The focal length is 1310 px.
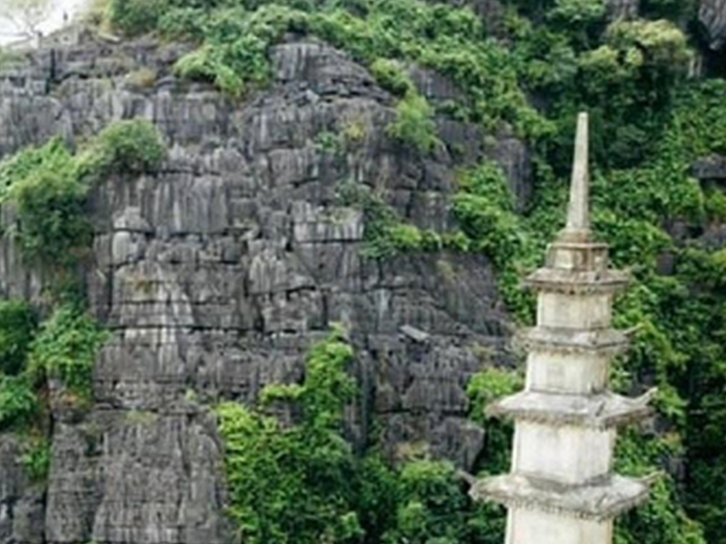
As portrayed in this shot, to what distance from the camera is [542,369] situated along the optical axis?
18973 millimetres

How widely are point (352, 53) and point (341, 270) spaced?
660cm

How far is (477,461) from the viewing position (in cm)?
2817

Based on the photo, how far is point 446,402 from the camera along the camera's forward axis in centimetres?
2822

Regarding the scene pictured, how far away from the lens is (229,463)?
87.0 ft

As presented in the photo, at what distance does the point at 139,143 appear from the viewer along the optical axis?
92.8 ft

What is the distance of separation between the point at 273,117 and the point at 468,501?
974 cm

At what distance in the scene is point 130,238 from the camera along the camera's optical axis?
2803cm

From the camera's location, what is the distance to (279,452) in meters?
26.8

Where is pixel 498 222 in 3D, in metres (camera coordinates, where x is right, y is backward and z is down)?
(3.12, -31.47, -1.13)

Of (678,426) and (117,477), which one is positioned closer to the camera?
(117,477)

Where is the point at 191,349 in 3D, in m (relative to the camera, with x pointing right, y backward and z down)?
(-3.61, -27.58, 1.64)

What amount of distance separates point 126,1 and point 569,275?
59.4 feet

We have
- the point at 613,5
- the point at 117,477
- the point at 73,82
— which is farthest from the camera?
the point at 613,5

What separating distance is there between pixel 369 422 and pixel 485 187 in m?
7.34

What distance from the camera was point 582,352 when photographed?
60.8ft

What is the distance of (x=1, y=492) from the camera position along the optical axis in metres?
27.0

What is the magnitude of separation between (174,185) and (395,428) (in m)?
7.13

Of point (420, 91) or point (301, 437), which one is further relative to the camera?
point (420, 91)

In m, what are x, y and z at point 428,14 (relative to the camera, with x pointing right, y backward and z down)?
(1.66, -35.51, -6.75)

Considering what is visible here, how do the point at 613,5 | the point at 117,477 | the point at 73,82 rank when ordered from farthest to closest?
the point at 613,5
the point at 73,82
the point at 117,477

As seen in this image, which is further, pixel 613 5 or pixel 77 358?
pixel 613 5

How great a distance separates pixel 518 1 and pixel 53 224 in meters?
15.8
